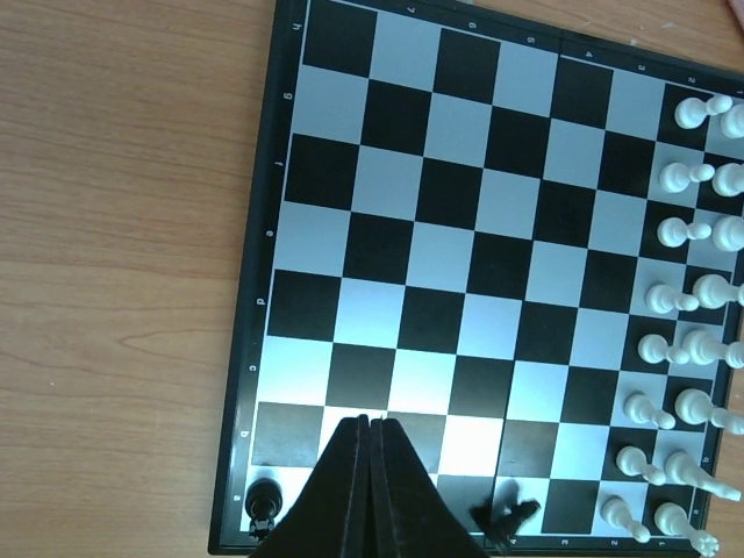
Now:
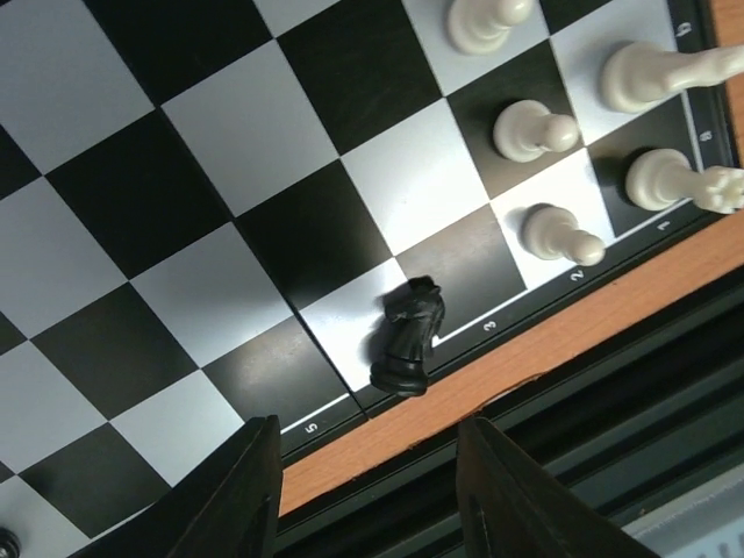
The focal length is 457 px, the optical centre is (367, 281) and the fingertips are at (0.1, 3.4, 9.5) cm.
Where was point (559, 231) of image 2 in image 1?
[625, 516]
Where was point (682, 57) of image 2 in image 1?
[708, 476]
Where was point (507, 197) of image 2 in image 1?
[607, 483]
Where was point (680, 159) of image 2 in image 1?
[685, 516]
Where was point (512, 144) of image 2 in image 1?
[626, 464]
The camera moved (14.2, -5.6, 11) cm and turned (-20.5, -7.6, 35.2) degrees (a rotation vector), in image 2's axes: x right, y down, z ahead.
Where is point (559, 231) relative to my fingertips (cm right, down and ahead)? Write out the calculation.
Match in image 1: (625, 516)
Lens distortion: small
Without the rotation = (625, 516) rotated by (20.5, 7.6, -35.2) degrees = (739, 146)
Disparity in x = 739 − 559 = 180 px
Pixels from centre = 739 − 367 = 372 px
Depth = (focal length × move right − pixels from centre × move ahead) ÷ disparity = (457 × 14.2 − 372 × 11) ÷ 180 = (6489.4 − 4092) ÷ 180 = 2397.4 ÷ 180 = 13.3 cm
Right of the camera = (x − centre x) × depth ÷ focal length = (559 − 367) × 13.3 ÷ 457 = 5.6 cm
Down from the camera = (y − centre y) × depth ÷ focal length = (231 − 281) × 13.3 ÷ 457 = -1.5 cm
Offset = (right, down, depth) − fingertips = (5.6, -1.5, 13.3) − (0.1, 3.4, 9.5) = (5.5, -4.9, 3.8) cm
Would the fingertips close on that exact spot? no
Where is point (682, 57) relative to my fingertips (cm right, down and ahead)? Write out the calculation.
Match in image 1: (708, 476)
Lens distortion: small
Without the rotation = (708, 476) rotated by (20.5, 7.6, -35.2) degrees = (817, 51)
Disparity in x = 817 − 682 = 135 px
Pixels from centre = 817 − 367 = 450 px
Depth = (focal length × move right − pixels from centre × move ahead) ÷ disparity = (457 × 14.2 − 450 × 11) ÷ 135 = (6489.4 − 4950) ÷ 135 = 1539.4 ÷ 135 = 11.4 cm
Right of the camera ≈ 8.0 cm
Down from the camera ≈ -5.7 cm
Offset = (right, down, depth) − fingertips = (8.0, -5.7, 11.4) − (0.1, 3.4, 9.5) = (7.9, -9.1, 1.9) cm
Would the fingertips close on that exact spot? no
